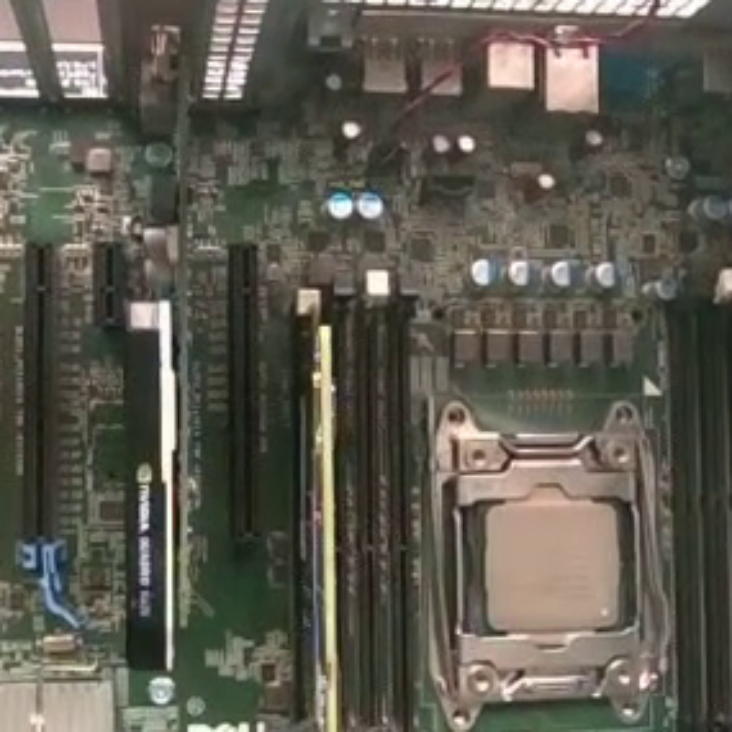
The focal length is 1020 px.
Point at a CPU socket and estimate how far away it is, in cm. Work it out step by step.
Pixel: (545, 610)
Opposite edges: (545, 435), (545, 699)
Span in pixels = 699 − 435 = 264 px
Physical span ≈ 8.3 cm
Distance = focal length × physical span / span in pixels = 1020 × 8.3 / 264 = 32.1 cm
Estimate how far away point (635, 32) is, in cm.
30.6
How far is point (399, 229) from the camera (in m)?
0.33
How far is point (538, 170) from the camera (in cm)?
32.7
